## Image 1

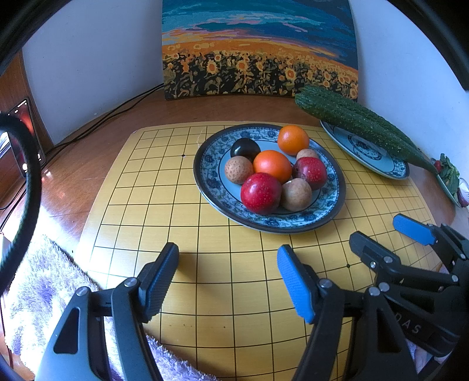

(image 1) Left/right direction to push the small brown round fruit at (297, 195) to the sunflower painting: left.
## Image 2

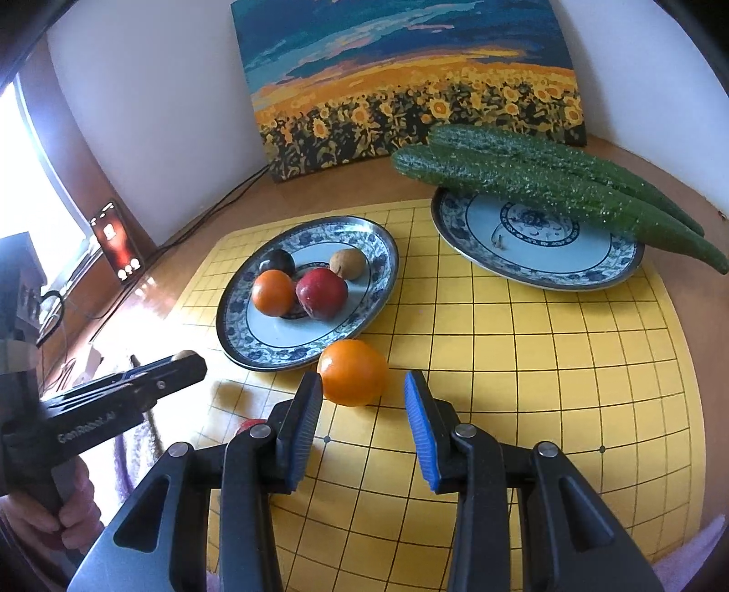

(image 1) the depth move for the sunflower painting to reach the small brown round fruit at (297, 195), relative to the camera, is closer
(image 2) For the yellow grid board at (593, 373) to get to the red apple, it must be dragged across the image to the left.
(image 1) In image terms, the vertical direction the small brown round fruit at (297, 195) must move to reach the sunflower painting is up.
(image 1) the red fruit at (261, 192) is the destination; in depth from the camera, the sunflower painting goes closer
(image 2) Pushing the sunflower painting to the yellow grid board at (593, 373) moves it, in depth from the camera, closer
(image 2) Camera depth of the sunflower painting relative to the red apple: farther.
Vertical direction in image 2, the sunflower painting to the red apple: down.
